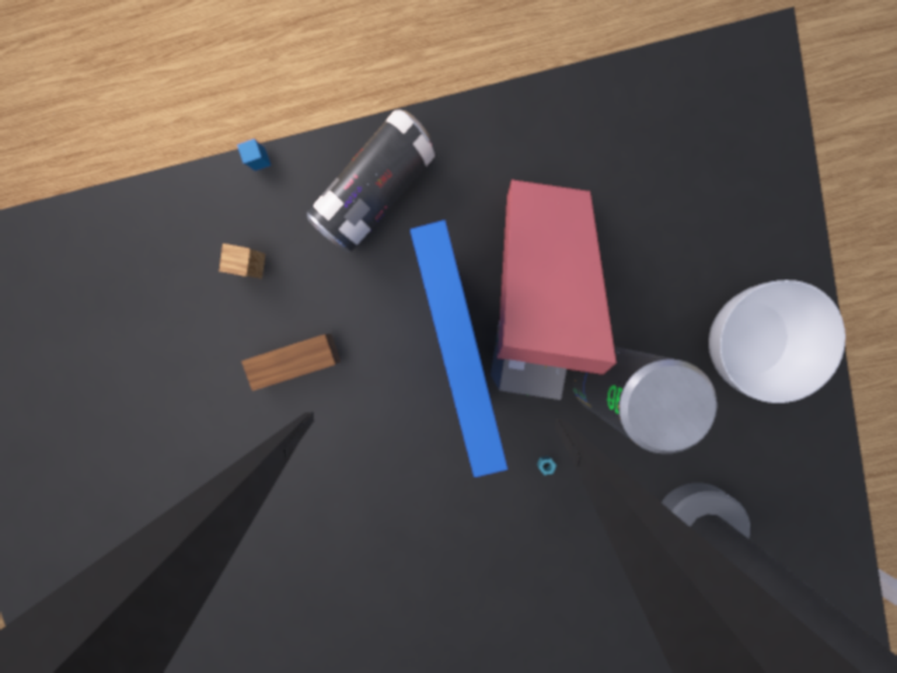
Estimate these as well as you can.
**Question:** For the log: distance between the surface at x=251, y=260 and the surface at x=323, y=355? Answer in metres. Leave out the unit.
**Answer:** 0.121

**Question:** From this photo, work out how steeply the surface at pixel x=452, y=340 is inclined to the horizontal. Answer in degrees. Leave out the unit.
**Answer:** 0

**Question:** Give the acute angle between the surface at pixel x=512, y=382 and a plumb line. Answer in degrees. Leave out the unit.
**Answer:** 90

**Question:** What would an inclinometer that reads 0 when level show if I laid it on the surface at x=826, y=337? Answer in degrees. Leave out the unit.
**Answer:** 72

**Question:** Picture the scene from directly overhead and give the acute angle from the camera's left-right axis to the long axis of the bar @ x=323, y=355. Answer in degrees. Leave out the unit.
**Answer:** 18

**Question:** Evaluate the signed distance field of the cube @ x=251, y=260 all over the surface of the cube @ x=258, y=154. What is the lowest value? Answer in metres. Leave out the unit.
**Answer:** 0.084

